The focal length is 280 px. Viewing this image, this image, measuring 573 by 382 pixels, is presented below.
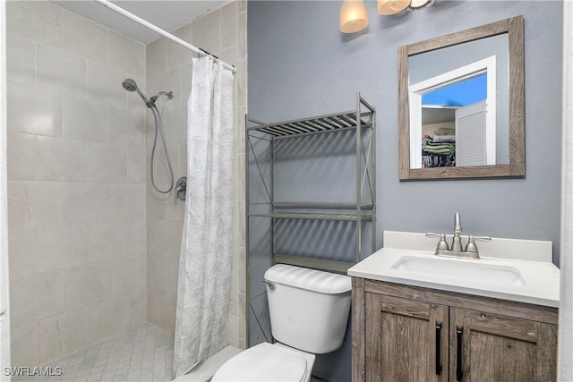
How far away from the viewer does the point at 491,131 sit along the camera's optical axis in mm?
1213

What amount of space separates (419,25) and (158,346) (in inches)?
99.8

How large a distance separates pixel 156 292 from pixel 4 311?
1.89m

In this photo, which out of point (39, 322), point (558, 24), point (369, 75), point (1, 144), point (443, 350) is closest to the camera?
point (1, 144)

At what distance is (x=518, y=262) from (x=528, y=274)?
0.16 metres

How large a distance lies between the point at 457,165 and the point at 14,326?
254cm

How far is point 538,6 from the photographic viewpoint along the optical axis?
112cm

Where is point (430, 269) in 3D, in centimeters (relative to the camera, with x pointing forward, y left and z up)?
(121, -62, -34)

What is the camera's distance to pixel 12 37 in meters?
1.64

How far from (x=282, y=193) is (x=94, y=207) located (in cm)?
138

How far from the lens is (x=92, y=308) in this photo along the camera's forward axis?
1999mm

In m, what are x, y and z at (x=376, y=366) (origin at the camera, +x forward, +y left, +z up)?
(1.02, -0.33, -0.64)

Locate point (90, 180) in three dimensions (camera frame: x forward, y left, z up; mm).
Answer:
(2006, 1390, 76)

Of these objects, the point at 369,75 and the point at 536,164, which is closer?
the point at 536,164

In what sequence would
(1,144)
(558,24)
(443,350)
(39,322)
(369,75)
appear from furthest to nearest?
(39,322), (369,75), (558,24), (443,350), (1,144)

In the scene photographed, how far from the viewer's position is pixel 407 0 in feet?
4.23

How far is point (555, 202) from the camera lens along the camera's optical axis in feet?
3.62

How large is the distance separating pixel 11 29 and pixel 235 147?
4.72 feet

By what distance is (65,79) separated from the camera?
1.88m

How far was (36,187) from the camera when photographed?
5.69 feet

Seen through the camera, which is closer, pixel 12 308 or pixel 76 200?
pixel 12 308

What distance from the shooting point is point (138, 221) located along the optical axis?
2312mm

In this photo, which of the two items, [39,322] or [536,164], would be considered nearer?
[536,164]
